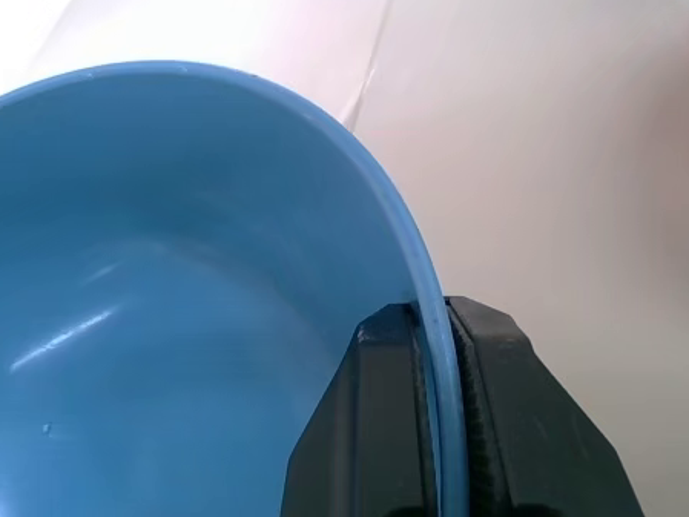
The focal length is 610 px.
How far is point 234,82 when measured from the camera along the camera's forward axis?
0.10m

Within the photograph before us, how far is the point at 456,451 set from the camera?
0.07 m

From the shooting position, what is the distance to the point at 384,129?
295 millimetres

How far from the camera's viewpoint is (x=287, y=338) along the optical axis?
0.446 ft

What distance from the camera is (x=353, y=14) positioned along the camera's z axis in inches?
14.14

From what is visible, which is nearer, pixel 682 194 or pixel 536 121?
pixel 682 194

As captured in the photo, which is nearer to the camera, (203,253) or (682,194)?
(203,253)

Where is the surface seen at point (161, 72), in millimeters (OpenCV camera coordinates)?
(-34, -34, 114)

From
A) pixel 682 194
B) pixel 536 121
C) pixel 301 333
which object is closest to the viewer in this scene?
pixel 301 333

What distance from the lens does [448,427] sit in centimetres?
7.0

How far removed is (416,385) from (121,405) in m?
0.10

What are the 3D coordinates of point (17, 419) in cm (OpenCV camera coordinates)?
(-7.9, 3.9, 14.9)

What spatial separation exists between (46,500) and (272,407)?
0.201 ft

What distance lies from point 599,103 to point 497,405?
20.9 centimetres

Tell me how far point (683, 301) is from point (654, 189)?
1.75 inches

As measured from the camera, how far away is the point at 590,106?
0.24m

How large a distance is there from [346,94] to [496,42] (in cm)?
8.2

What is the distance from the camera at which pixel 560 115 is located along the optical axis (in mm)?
245

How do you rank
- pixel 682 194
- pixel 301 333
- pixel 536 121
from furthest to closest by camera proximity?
pixel 536 121
pixel 682 194
pixel 301 333

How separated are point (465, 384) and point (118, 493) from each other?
103 millimetres

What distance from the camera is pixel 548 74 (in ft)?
0.85

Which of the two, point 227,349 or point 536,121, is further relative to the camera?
point 536,121

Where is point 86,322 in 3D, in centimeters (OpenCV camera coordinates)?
(-6.4, 1.6, 15.3)
